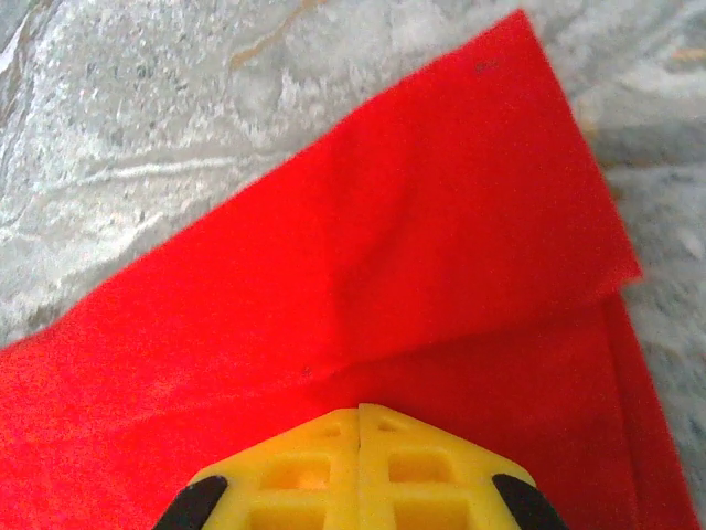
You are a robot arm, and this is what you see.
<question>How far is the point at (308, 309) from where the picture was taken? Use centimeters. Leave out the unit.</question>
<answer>9.4</answer>
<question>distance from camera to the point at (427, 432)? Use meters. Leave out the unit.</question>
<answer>0.077</answer>
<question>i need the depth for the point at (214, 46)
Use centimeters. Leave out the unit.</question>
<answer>10.0</answer>
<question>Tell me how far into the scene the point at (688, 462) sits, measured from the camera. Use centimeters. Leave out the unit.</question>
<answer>6.8</answer>
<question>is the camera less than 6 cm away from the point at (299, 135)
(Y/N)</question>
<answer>N</answer>
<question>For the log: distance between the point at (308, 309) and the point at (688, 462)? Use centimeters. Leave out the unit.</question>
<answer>7.2</answer>
